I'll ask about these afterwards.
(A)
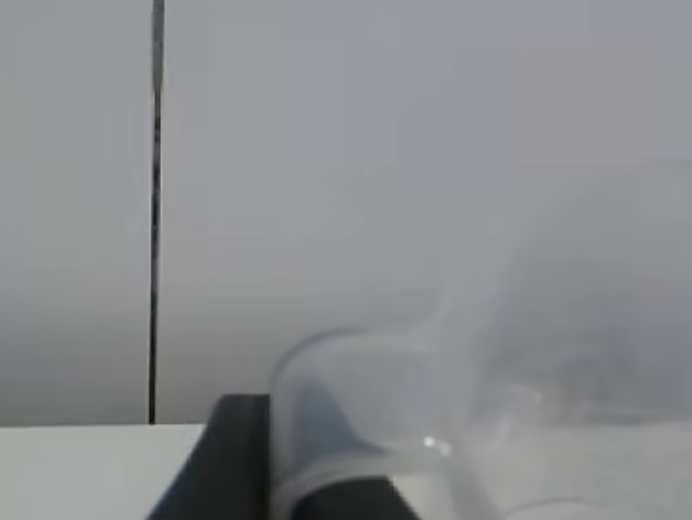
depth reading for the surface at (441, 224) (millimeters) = 547
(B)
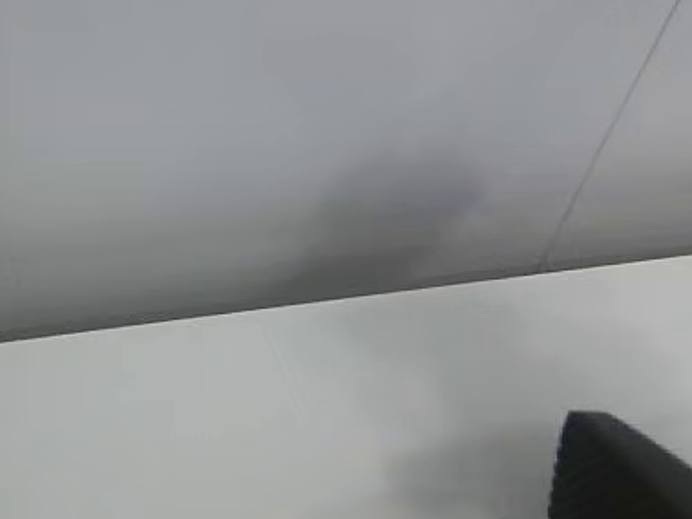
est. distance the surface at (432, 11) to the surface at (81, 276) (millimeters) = 252
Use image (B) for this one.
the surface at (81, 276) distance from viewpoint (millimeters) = 552
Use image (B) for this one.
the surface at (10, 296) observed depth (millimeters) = 543
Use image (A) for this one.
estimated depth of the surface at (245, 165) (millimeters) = 499
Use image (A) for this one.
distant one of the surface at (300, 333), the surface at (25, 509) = surface at (300, 333)
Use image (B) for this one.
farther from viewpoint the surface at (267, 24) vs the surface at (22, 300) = surface at (22, 300)
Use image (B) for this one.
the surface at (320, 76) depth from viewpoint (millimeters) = 508
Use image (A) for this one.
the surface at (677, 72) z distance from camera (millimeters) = 527
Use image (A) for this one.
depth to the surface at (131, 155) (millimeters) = 481
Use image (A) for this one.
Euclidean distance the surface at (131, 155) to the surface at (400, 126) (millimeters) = 138
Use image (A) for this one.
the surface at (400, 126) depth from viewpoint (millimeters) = 508
